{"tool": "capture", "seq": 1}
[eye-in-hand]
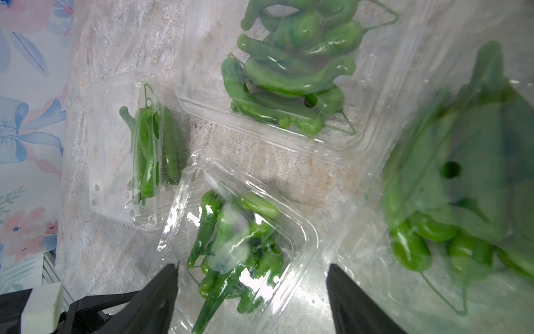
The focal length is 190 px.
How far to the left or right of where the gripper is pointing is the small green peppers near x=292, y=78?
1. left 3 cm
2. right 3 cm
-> 2. right 3 cm
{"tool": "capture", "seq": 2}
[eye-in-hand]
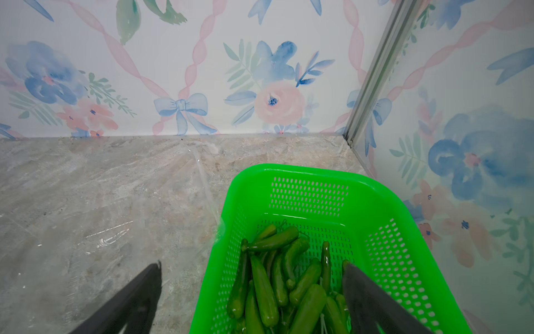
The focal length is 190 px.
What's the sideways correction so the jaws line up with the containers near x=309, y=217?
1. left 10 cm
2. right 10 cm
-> 2. right 10 cm
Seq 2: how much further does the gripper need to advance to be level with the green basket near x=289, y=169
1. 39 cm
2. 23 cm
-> 2. 23 cm
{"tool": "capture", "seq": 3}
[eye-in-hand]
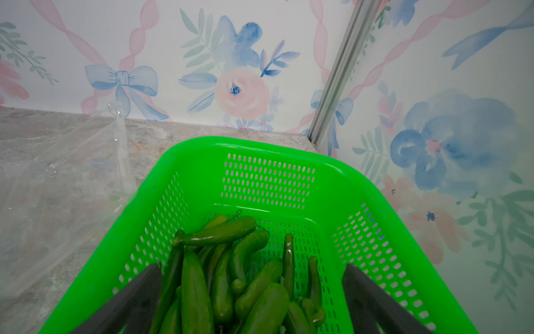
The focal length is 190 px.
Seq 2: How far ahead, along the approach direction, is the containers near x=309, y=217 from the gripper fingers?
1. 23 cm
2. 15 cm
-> 1. 23 cm
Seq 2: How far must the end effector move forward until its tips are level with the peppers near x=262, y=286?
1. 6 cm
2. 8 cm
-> 2. 8 cm
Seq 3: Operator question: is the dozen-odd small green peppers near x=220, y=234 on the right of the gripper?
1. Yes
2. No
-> 2. No
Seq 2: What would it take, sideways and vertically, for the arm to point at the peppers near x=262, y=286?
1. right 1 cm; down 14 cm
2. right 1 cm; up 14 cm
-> 1. right 1 cm; down 14 cm
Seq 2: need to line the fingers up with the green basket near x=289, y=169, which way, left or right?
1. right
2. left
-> 1. right
